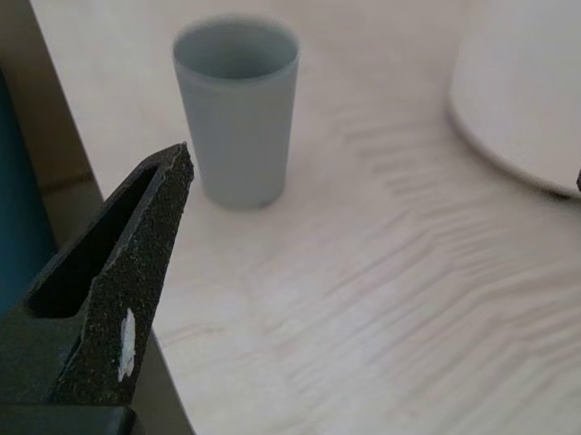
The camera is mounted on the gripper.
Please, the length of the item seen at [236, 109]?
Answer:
Around 126 mm
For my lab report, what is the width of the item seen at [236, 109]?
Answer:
Around 65 mm
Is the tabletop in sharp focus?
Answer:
No, it looks blurry.
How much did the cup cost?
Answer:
I can't tell from the photo what the cup cost.
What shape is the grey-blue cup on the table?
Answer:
It is round and tapers so that it is wider at the rim than at the base.
